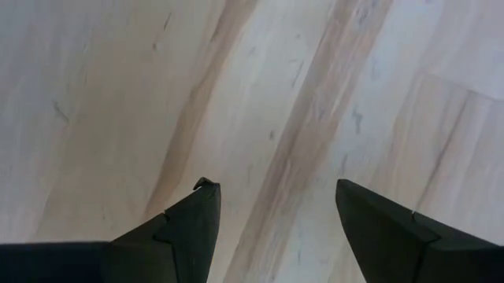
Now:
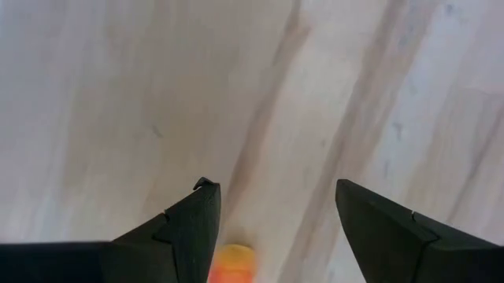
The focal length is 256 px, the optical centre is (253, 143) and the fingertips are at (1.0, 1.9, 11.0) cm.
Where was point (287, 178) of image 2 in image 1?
[227, 175]
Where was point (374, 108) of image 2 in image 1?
[331, 93]
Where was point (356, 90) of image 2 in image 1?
[311, 73]
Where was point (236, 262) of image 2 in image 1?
out of view
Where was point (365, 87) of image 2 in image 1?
[321, 69]
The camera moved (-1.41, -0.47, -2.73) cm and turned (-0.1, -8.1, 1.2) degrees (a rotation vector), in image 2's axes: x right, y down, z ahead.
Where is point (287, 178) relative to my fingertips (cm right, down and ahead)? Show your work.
Match in image 1: (227, 175)
Lens distortion: small
With the camera's turn undone = (227, 175) rotated by (0.1, 8.1, -1.2) degrees = (264, 175)
Shift in x = 264 - 287 = -23 px
Pixels from centre = 264 - 253 = 11 px
Depth = (focal length * move right - pixels from centre * move ahead) / shift = (256 * (-1.41) - 11 * (-2.73)) / (-23) = (-360.96 - (-30.03)) / (-23) = -330.93 / (-23) = 14.4 cm
Right of the camera = (x - centre x) * depth / focal length = (287 - 253) * 14.4 / 256 = 1.9 cm
Down from the camera = (y - centre y) * depth / focal length = (178 - 143) * 14.4 / 256 = 2.0 cm
Offset = (right, down, depth) - fingertips = (1.9, 2.0, 14.4) - (1.0, 1.9, 11.0) = (0.9, 0.1, 3.4) cm
Would the fingertips close on that exact spot? no
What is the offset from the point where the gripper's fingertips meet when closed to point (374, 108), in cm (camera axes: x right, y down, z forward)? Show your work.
Match in image 1: (331, 93)
Lens distortion: small
With the camera's turn undone = (331, 93) rotated by (0.1, 8.1, -1.2) degrees = (371, 88)
Shift in y = 88 - 108 = -20 px
Pixels from centre = 88 - 143 = -55 px
Depth = (focal length * move down - pixels from centre * move ahead) / shift = (256 * (-0.47) - (-55) * (-2.73)) / (-20) = (-120.32 - 150.15) / (-20) = -270.47 / (-20) = 13.5 cm
Right of the camera = (x - centre x) * depth / focal length = (374 - 253) * 13.5 / 256 = 6.4 cm
Down from the camera = (y - centre y) * depth / focal length = (108 - 143) * 13.5 / 256 = -1.8 cm
Offset = (right, down, depth) - fingertips = (6.4, -1.8, 13.5) - (1.0, 1.9, 11.0) = (5.4, -3.7, 2.5) cm
Would the fingertips close on that exact spot? no
